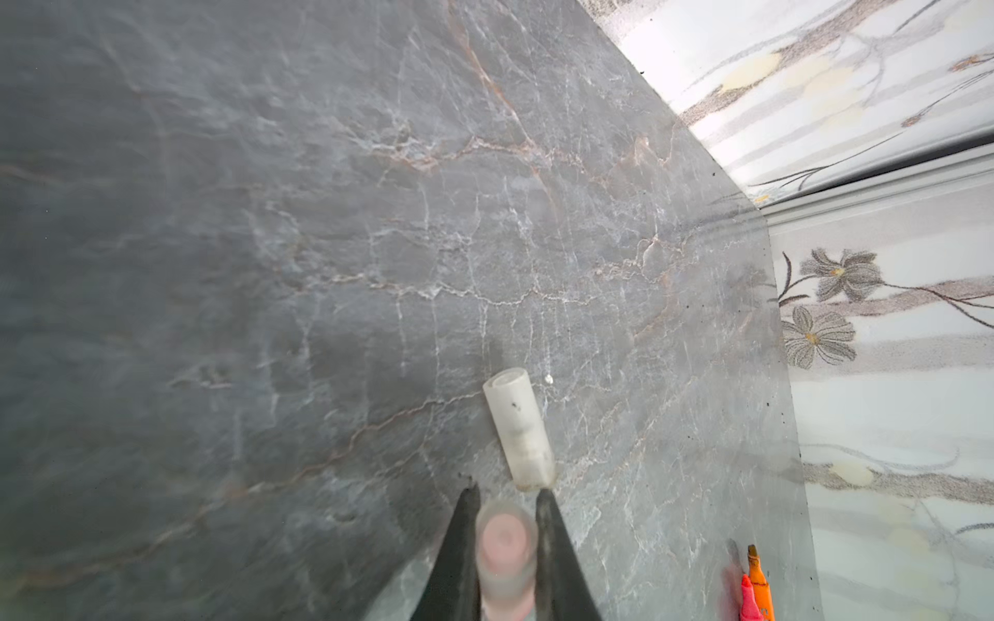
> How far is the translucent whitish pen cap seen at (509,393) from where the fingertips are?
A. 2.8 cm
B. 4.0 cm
A
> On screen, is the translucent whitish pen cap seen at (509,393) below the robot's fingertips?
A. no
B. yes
A
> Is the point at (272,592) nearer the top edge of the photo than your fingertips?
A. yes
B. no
B
